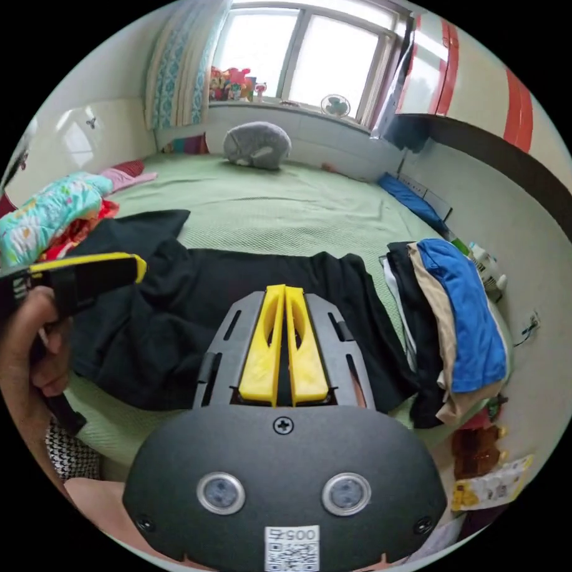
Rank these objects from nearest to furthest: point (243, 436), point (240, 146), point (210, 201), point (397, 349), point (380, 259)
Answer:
point (243, 436) → point (397, 349) → point (380, 259) → point (210, 201) → point (240, 146)

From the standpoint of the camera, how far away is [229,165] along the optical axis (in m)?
0.778

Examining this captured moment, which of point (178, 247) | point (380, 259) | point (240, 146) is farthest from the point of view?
point (240, 146)

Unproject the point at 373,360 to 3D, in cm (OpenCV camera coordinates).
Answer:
(12.2, 10.2, 20.8)

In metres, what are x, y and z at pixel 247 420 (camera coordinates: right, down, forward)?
(-0.012, 0.041, 0.043)

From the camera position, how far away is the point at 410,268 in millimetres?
282

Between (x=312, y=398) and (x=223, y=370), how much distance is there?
3.7 cm

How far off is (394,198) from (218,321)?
126.2 centimetres

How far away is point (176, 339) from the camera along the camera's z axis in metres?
0.176

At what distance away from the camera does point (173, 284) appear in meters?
0.220

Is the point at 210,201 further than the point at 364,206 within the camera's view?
No

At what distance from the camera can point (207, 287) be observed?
0.821ft

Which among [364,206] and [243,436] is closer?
[243,436]

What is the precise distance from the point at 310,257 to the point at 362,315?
152 mm

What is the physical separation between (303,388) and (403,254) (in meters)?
0.360

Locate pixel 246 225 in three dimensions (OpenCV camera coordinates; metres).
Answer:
(-0.091, -0.139, 0.380)

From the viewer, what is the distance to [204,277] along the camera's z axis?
260 mm

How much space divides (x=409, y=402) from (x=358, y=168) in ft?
4.814

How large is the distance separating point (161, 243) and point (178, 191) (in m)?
0.394

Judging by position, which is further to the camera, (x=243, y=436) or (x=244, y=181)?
(x=244, y=181)

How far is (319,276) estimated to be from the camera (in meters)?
0.302

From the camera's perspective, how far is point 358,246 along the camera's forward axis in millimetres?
408

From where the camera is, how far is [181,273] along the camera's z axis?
24.1 centimetres
